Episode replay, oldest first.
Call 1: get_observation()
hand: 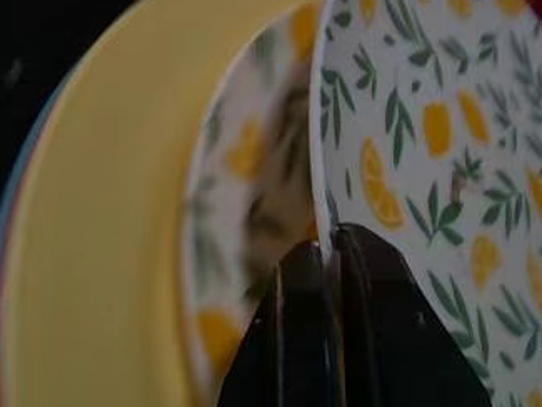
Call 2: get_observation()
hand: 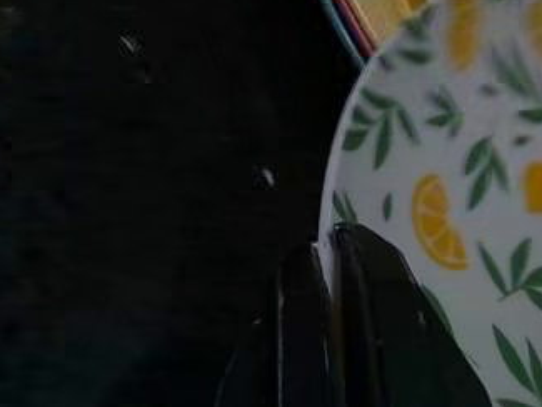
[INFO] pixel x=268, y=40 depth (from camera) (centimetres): 17.5
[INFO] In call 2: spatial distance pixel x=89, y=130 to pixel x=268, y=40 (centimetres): 5.5
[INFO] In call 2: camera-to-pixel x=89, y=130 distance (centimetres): 14.8
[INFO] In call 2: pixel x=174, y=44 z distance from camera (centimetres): 16.6
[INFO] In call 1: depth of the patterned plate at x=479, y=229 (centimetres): 19.2
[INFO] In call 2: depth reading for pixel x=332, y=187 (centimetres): 12.9
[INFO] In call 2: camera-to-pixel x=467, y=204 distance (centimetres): 15.6
